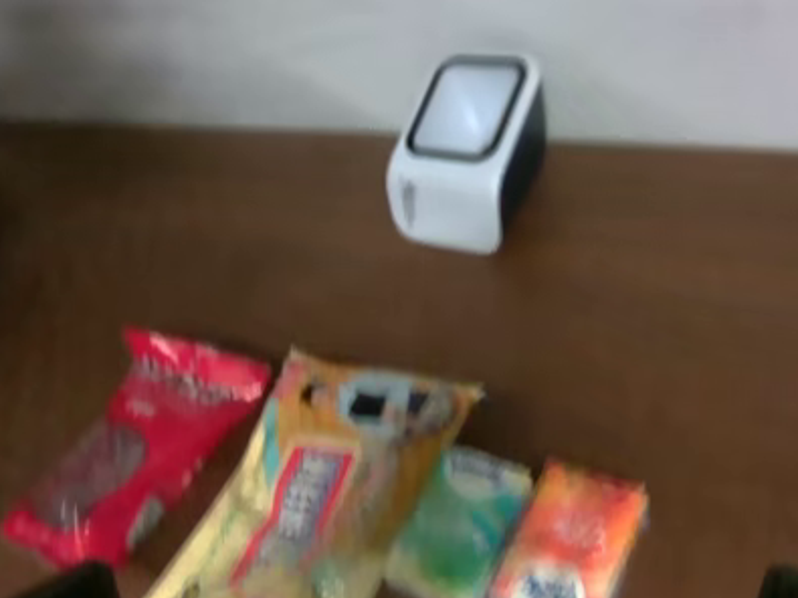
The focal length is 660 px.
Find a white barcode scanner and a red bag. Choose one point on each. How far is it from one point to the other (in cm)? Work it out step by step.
White barcode scanner: pixel (469, 148), depth ≈ 44.9 cm
Red bag: pixel (190, 390), depth ≈ 41.5 cm
Offset in the image plane ≈ 24.3 cm
Depth offset = 44.9 - 41.5 = 3.4 cm
Distance = √(offset in the image plane² + depth offset²) = √(24.3² + 3.4²) = 24.5 cm
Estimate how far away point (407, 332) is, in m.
0.444
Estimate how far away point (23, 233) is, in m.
0.648
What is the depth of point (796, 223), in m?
0.428
